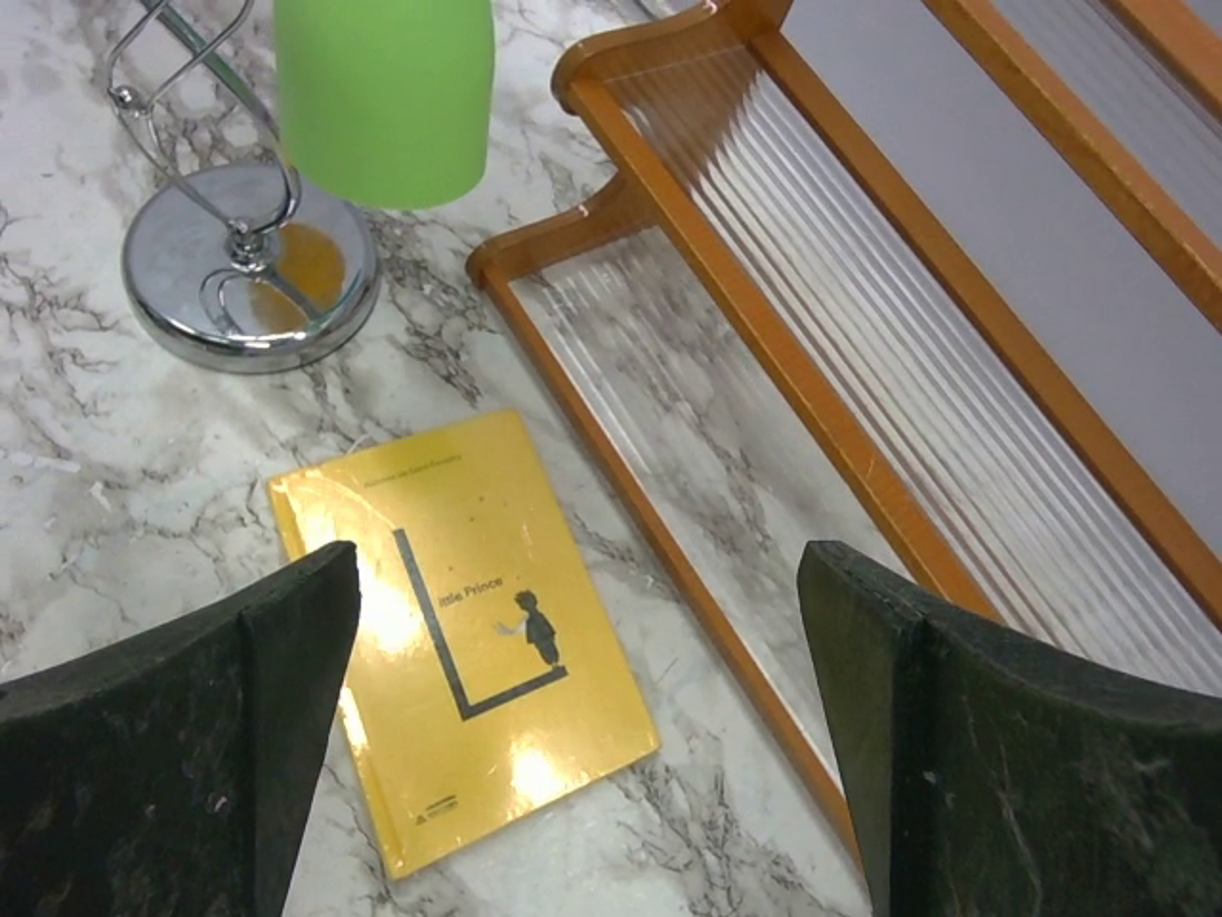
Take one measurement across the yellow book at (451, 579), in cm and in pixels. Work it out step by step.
True span ~ 21.3 cm
Edge pixels: (407, 438), (525, 813)
Span in pixels = sqrt((525 - 407)**2 + (813 - 438)**2) = 393 px
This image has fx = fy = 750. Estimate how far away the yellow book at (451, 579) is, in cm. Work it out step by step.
Distance = focal length * true span / span in pixels = 750 * 21.3 / 393 = 40.6 cm
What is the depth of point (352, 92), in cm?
26.4
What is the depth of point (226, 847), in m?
0.095
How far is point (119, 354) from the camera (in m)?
0.431
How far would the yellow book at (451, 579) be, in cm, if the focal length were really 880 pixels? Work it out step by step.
Distance = focal length * true span / span in pixels = 880 * 21.3 / 393 = 47.7 cm
